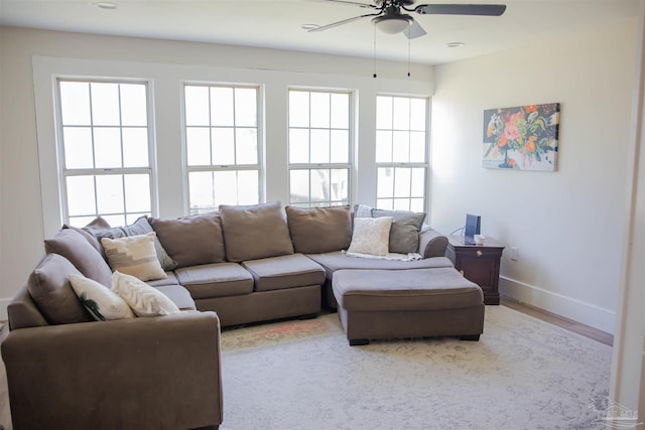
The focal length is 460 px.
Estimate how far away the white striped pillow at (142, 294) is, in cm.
232.6
